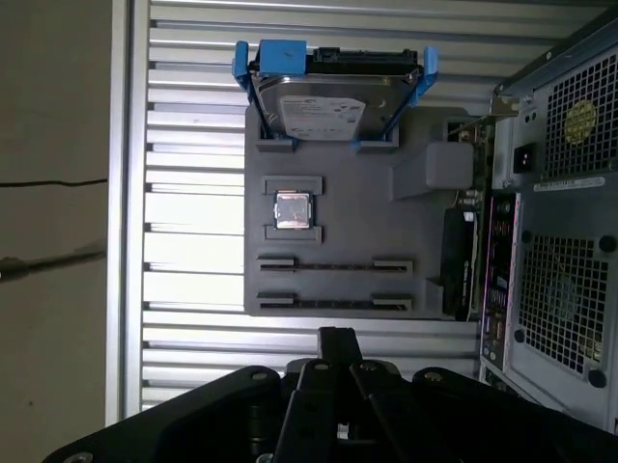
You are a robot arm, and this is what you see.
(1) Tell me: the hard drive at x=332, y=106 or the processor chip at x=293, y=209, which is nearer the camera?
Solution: The hard drive.
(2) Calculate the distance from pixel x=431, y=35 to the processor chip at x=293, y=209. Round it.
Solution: About 0.22 metres.
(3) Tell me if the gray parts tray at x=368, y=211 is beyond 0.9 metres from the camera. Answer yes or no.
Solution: No.
